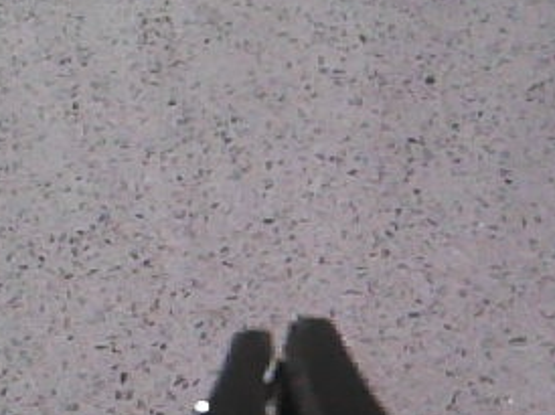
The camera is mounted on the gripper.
The distance from the camera to pixel (90, 335) comes out to 27.1 centimetres.
Pixel (487, 15) lies at a distance from pixel (106, 314) of about 15.8 centimetres.
Measured in 3D, the distance from pixel (73, 389) to pixel (19, 387) is 1.4 centimetres.
Looking through the camera, pixel (106, 314) is about 27.4 centimetres away.
Measured from the camera, the farther of pixel (466, 266) and pixel (487, 15) is pixel (487, 15).
The direct distance between pixel (466, 266) and pixel (90, 335) works out to 10.5 centimetres.
The camera is separated from pixel (19, 387) by 26.4 centimetres.
Measured from the camera, pixel (73, 389) is 26.4 centimetres away.
